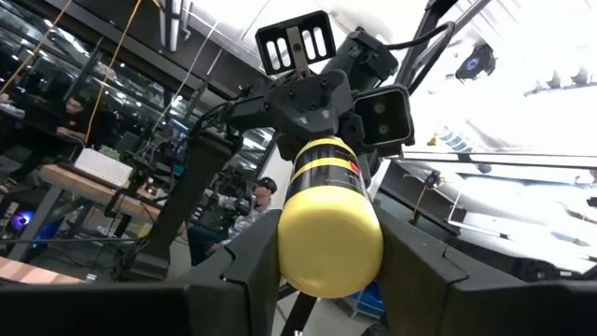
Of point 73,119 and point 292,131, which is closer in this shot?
point 292,131

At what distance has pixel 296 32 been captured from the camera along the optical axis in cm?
22.4

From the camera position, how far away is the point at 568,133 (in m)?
2.267

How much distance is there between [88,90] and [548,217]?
6.031m

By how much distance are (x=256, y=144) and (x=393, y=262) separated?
179.92 inches

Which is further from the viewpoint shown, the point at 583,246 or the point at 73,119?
the point at 583,246

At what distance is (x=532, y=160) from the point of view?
7.807 feet

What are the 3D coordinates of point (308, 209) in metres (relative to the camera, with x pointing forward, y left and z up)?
(0.089, -0.002, -0.011)

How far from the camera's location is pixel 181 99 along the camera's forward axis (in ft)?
12.991

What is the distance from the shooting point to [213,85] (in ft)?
13.245

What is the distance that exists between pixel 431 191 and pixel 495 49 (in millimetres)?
3264

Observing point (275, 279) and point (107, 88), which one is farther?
point (107, 88)

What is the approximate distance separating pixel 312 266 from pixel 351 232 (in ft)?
0.052

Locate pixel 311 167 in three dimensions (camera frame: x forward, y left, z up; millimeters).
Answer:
(120, -4, 1)

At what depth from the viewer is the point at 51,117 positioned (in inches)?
118.52

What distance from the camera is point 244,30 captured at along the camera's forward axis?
140.03 inches

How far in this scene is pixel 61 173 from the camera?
58.65 inches

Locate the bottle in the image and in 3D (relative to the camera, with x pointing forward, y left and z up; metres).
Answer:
(328, 217), at (0.088, -0.008, -0.013)
